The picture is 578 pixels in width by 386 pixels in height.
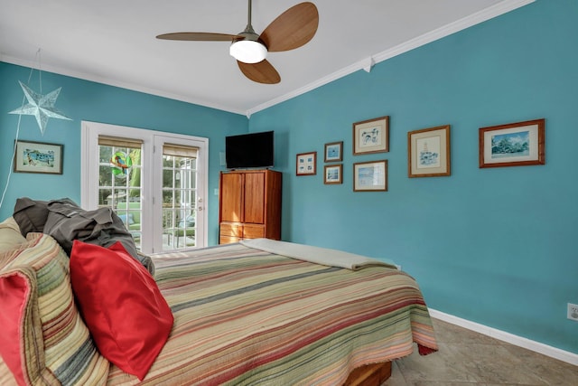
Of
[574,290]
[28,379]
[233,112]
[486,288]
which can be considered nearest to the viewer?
[28,379]

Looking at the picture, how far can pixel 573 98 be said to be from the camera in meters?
1.93

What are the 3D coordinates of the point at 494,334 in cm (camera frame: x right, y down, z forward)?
(168, 115, 224)

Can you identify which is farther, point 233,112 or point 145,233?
point 233,112

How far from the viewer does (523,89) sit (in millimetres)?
2137

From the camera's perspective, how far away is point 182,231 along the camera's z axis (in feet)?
14.7

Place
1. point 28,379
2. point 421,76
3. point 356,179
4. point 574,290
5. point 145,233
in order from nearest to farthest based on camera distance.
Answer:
point 28,379 < point 574,290 < point 421,76 < point 356,179 < point 145,233

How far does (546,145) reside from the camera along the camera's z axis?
2.03 m

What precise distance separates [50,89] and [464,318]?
200 inches

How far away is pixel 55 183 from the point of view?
132 inches

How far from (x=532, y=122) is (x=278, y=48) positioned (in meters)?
2.01

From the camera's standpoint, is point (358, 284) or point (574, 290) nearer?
point (358, 284)

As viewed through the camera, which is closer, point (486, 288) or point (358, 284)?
point (358, 284)

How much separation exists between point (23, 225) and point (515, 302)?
324cm

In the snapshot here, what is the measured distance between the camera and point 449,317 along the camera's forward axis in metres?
2.51

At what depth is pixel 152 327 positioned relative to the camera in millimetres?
845

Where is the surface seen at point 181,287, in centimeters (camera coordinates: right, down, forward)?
(-53, 47, 137)

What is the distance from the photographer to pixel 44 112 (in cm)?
306

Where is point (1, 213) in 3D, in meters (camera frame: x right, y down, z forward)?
(-3.21, 0.23, 3.06)

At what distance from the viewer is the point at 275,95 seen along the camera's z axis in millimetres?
4359

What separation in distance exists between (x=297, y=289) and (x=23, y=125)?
3.80 metres

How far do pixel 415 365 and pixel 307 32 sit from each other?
239cm

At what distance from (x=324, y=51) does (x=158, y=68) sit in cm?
204
